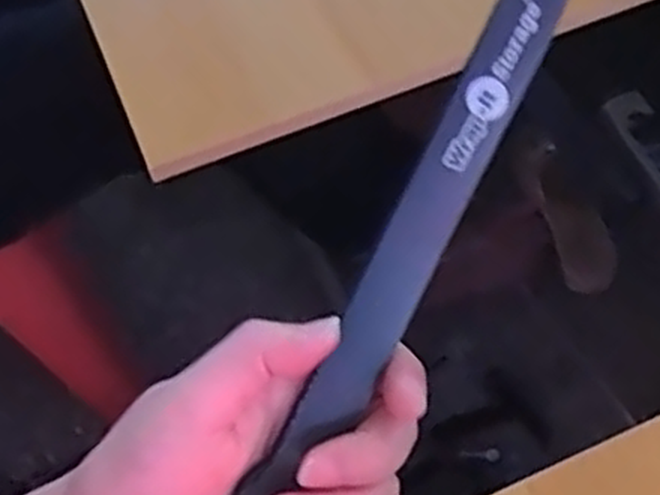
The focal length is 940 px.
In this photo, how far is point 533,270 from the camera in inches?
39.57

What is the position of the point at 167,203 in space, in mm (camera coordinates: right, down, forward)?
(-127, -35, 751)

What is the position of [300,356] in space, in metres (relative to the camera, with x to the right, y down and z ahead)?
(-0.009, 0.034, 0.291)

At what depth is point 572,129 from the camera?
1.015 meters

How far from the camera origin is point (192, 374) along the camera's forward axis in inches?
11.38

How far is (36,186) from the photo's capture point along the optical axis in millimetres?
688

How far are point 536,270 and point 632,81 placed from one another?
29.3 centimetres

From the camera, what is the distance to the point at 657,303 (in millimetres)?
1073

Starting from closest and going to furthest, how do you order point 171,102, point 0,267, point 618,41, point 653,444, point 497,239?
point 653,444
point 171,102
point 0,267
point 497,239
point 618,41

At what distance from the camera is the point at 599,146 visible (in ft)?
3.360

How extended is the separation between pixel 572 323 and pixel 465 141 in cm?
78.7

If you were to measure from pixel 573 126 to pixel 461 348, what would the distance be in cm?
27.3

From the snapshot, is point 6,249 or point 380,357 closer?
point 380,357

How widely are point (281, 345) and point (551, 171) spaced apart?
0.777 metres

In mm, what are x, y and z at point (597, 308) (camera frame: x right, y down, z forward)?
(304, 69, 1046)

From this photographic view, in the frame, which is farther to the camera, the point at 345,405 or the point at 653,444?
the point at 653,444

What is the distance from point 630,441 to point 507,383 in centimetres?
63.1

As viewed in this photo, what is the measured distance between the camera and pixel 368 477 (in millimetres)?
289

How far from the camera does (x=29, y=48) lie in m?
0.632

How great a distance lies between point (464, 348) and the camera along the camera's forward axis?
0.998 metres

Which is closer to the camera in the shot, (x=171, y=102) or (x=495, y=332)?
(x=171, y=102)

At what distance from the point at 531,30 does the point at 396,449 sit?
13.8 cm

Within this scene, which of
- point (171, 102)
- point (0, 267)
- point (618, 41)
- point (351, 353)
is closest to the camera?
point (351, 353)
